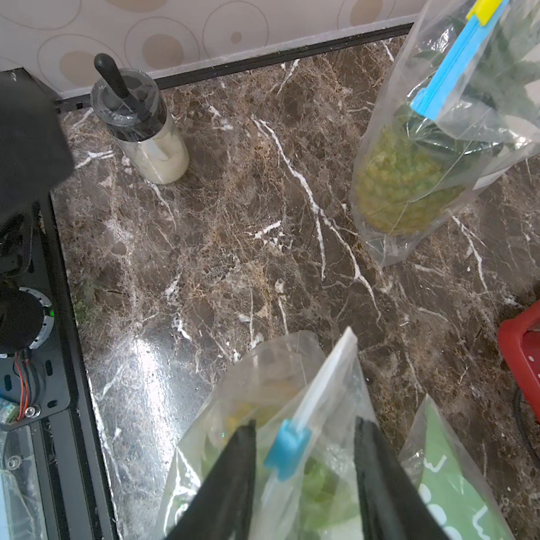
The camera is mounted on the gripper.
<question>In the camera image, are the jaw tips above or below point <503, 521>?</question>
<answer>above</answer>
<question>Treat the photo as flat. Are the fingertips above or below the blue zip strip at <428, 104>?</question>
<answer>below</answer>
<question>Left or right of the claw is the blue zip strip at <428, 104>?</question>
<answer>right</answer>
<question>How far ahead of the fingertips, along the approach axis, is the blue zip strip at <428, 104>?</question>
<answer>11.4 centimetres</answer>
